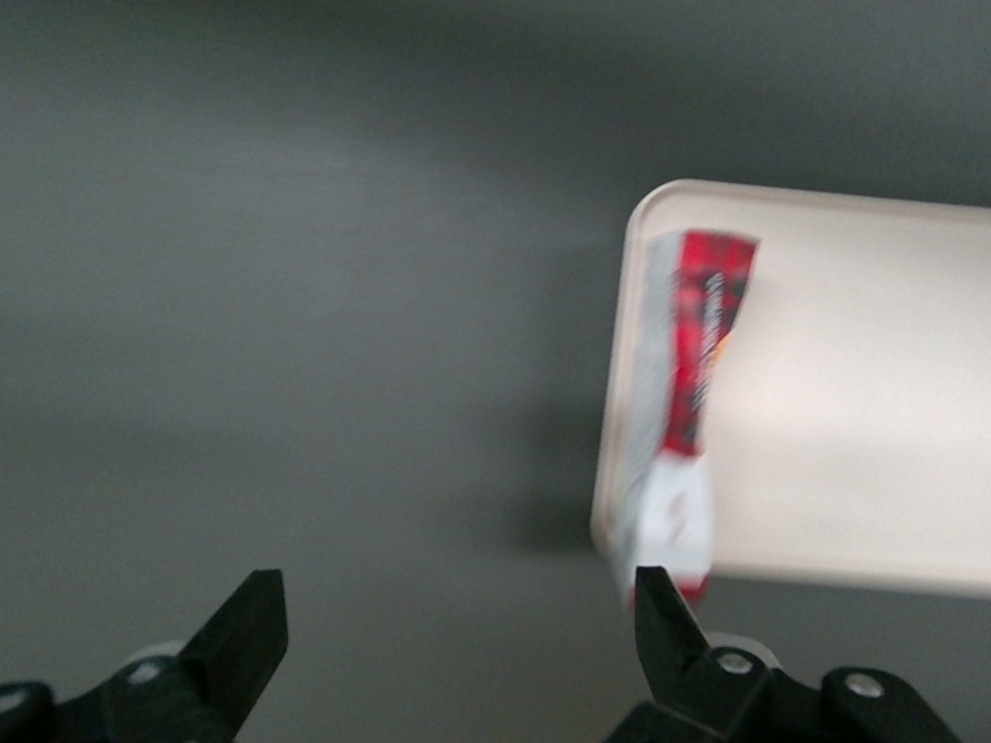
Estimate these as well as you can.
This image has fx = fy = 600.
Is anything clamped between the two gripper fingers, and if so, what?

No, the fingers are wide apart with nothing clamped between them.

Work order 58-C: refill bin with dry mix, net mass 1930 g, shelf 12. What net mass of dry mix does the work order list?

The work order lists a net mass of 1930 g.

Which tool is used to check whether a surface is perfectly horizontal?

A spirit level

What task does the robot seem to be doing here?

Handling a packet at a tray

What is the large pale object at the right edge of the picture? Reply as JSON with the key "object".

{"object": "tray"}

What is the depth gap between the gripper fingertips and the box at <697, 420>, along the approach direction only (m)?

0.169

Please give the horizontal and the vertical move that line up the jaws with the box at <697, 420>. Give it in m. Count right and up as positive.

(0.122, 0.002)

